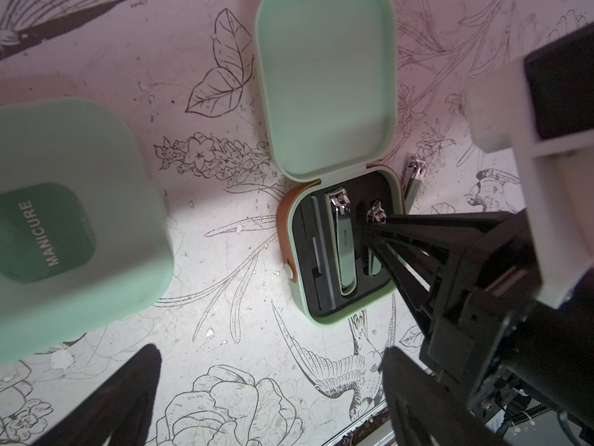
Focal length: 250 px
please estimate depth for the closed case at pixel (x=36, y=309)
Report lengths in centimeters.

11.0 cm

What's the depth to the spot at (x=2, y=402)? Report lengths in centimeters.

12.9 cm

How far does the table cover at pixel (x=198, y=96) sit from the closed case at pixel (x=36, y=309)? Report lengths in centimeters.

13.8 cm

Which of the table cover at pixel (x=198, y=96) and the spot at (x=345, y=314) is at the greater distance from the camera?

the spot at (x=345, y=314)

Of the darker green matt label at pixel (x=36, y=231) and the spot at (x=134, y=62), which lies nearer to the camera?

the darker green matt label at pixel (x=36, y=231)

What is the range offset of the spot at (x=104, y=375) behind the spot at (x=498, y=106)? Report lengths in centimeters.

4.4 cm

